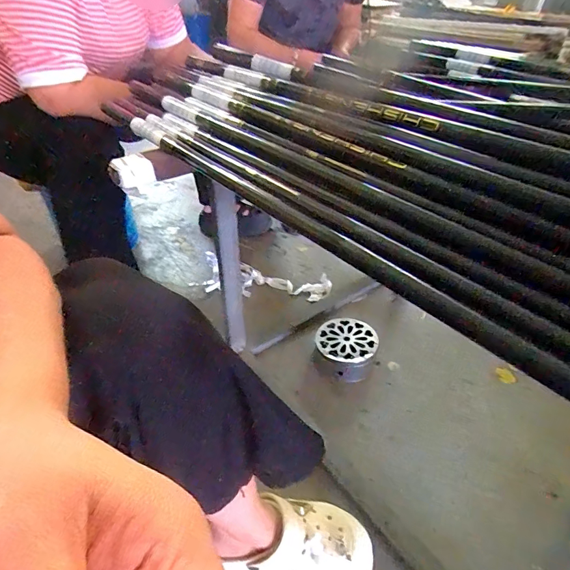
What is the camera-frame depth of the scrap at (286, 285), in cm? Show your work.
Edges: (241, 275), (332, 287)
Real span across the line of sight ≈ 25.8 cm
Apparent span = sqrt((332 - 241)^2 + (287 - 275)^2) = 92 px
Focal length ≈ 380 px
Distance from the camera = focal length * real span / apparent span = 380 * 25.8 / 92 = 106.6 cm
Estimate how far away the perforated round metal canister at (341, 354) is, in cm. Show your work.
Edges: (313, 349), (378, 349)
Real span across the line of sight ≈ 14.4 cm
Apparent span = 378 - 313 = 65 px
Distance from the camera = focal length * real span / apparent span = 380 * 14.4 / 65 = 84.2 cm
